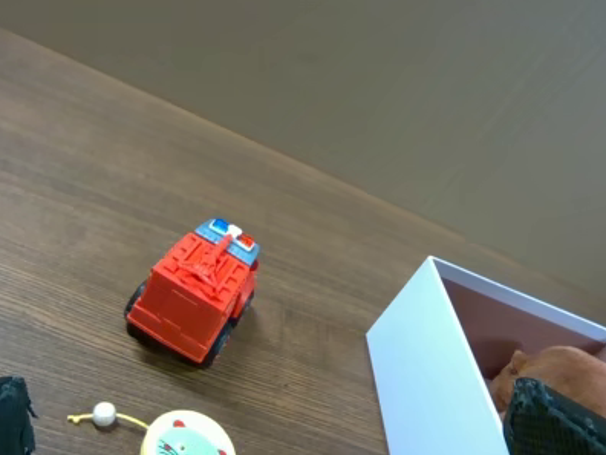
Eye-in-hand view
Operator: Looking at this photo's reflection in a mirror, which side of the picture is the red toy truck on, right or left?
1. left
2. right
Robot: 2. right
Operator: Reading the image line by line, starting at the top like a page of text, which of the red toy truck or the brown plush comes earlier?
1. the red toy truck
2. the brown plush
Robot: 1. the red toy truck
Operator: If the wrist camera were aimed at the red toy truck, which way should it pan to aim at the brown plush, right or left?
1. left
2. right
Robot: 2. right
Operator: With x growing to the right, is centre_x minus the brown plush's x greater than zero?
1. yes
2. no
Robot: 2. no
